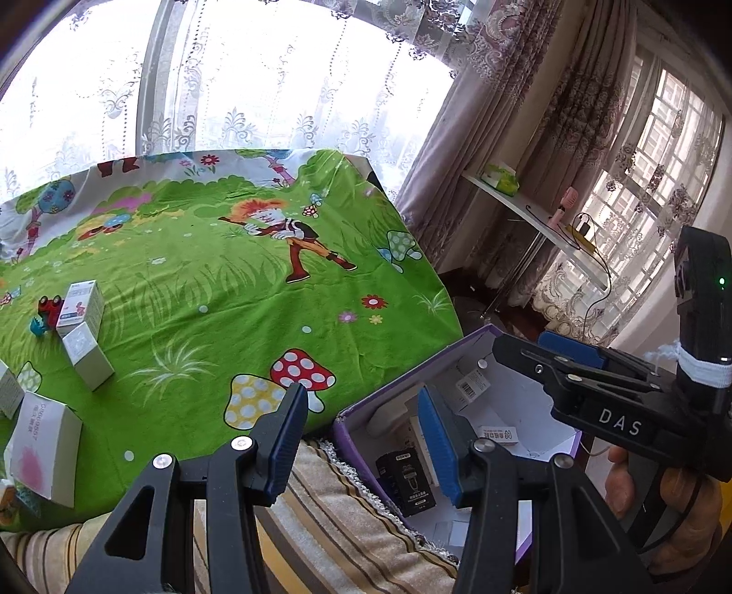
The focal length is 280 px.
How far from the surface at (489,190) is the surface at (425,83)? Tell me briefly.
Roughly 45.8cm in a straight line.

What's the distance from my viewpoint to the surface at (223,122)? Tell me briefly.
51.4cm or so.

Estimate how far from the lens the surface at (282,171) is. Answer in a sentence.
I'd estimate 58.4cm.

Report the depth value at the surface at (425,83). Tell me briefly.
Depth: 72.4cm.

